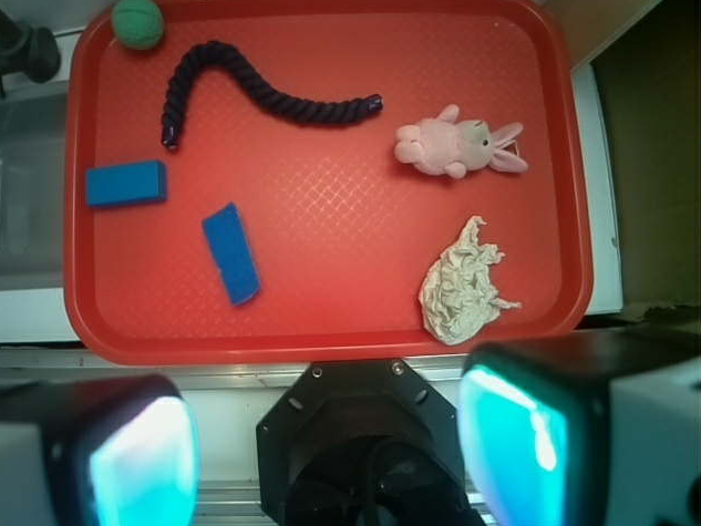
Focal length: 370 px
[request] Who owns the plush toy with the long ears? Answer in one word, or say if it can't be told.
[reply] Unknown
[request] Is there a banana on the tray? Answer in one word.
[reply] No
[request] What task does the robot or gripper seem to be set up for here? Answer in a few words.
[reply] Picking up objects from a tray
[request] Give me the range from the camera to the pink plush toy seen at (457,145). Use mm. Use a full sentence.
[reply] The camera is 266 mm from the pink plush toy seen at (457,145).
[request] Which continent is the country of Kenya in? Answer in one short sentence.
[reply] Kenya is in Africa.
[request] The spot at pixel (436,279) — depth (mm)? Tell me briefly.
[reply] I'd say 273 mm.
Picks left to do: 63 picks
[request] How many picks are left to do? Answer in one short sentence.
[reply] There are 63 picks left to do.
